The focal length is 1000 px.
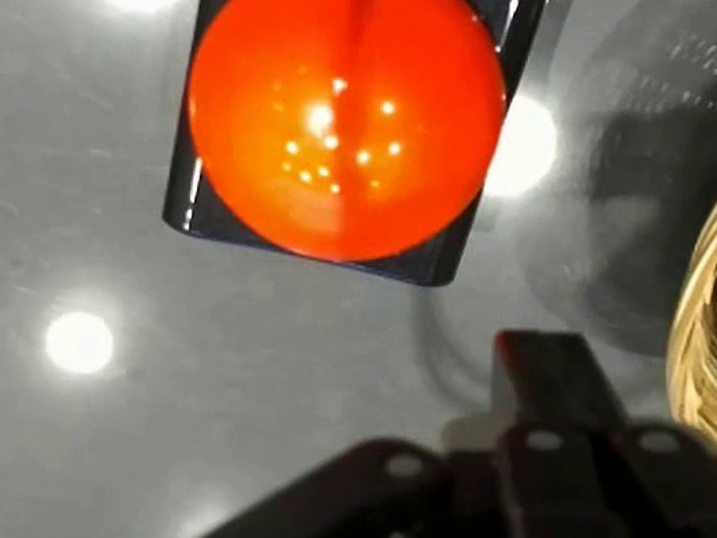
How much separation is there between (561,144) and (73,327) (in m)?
0.210

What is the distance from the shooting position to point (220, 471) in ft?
1.470

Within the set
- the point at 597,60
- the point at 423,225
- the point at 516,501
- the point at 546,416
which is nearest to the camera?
the point at 516,501

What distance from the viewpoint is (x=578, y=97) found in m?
0.374

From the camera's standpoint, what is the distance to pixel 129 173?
385mm

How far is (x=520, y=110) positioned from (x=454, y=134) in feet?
0.366

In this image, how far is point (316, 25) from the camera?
0.259 metres

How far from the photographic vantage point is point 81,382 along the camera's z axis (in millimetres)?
425

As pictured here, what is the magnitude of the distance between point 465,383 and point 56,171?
0.617 ft

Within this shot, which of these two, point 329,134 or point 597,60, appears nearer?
point 329,134

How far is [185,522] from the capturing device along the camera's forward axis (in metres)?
0.461

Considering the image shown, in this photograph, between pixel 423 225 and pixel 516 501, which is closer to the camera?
pixel 516 501

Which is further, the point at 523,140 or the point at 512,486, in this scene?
the point at 523,140

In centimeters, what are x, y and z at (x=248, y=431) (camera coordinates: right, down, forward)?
(-4.8, 7.2, 43.8)

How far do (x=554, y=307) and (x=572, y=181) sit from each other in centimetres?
5.5

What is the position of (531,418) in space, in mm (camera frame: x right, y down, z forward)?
(24, 20, 136)

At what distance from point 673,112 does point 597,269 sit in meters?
0.069

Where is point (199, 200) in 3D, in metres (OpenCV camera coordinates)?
(-0.049, -0.021, 0.312)

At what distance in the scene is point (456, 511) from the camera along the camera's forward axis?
0.397 feet

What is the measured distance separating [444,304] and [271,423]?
9.4cm

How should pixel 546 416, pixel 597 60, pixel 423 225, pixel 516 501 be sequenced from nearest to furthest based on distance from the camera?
1. pixel 516 501
2. pixel 546 416
3. pixel 423 225
4. pixel 597 60

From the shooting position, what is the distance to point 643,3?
359 mm

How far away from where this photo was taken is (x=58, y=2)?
357 millimetres
